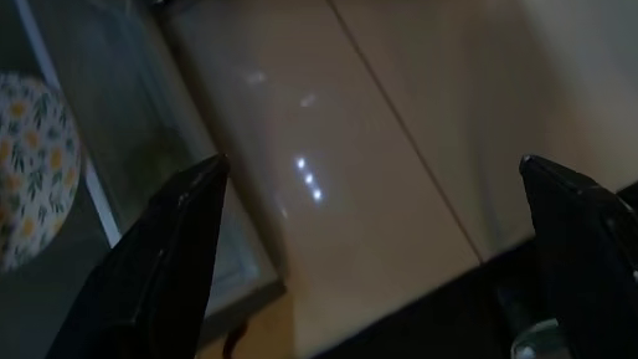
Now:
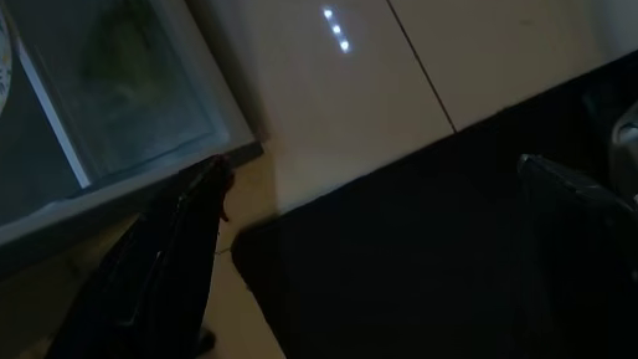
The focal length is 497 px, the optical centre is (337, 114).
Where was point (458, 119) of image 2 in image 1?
[483, 250]
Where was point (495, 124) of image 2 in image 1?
[519, 257]
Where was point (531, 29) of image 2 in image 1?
hidden
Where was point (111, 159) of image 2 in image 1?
hidden
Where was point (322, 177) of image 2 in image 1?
[345, 319]
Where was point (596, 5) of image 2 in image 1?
[596, 144]
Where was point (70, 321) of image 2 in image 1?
on the gripper
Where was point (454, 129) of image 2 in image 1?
[480, 260]
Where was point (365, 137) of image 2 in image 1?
[390, 274]
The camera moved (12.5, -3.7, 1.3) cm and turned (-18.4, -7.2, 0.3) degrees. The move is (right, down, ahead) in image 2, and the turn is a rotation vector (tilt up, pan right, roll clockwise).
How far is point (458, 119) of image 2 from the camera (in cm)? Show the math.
Same point in image 1: (483, 250)
Lens distortion: small
With the camera's turn undone = (483, 250) rotated by (18.4, 7.2, -0.3) degrees = (548, 88)
Parallax in x = 548 - 458 = 90 px
Pixels from centre = 548 - 337 = 211 px
Depth = (focal length * move right - pixels from centre * move ahead) / parallax = (497 * 12.5 - 211 * 1.3) / 90 = (6212.5 - 274.3) / 90 = 5938.2 / 90 = 66.0 cm
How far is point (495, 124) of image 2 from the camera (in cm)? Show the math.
Same point in image 1: (519, 257)
Lens distortion: small
With the camera's turn undone = (519, 257) rotated by (18.4, 7.2, -0.3) degrees = (585, 96)
Parallax in x = 585 - 495 = 90 px
Pixels from centre = 585 - 337 = 248 px
Depth = (focal length * move right - pixels from centre * move ahead) / parallax = (497 * 12.5 - 248 * 1.3) / 90 = (6212.5 - 322.4) / 90 = 5890.1 / 90 = 65.4 cm
